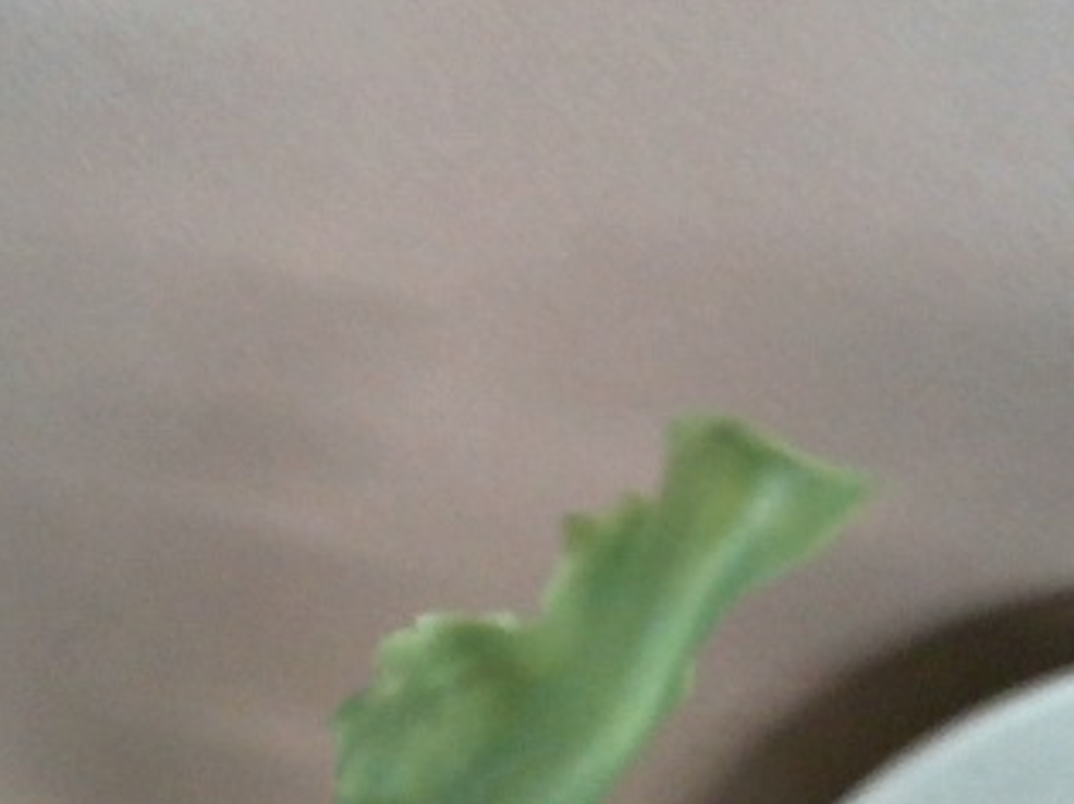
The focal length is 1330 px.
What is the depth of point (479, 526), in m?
0.24
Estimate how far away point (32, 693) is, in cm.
25.1
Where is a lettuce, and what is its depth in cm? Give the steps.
Location: (489, 734)
Endpoints: (390, 642), (616, 782)
Size in the image = √((616 - 390)² + (782 - 642)²) = 266 px
True size ≈ 2.6 cm
Distance from the camera = focal length · true size / size in the image = 1330 · 2.6 / 266 = 13.0 cm
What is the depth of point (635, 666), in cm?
12.4
